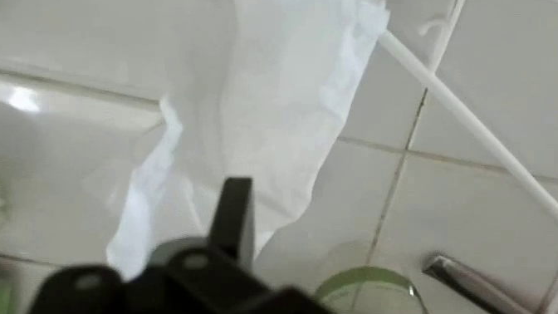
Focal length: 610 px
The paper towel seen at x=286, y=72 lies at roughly 29.7 centimeters from the camera.
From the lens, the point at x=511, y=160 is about 32.0 centimeters away.
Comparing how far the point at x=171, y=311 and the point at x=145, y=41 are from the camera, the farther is the point at x=145, y=41.
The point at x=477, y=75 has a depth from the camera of 30.0 centimeters.
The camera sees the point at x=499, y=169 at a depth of 32.5 centimeters.
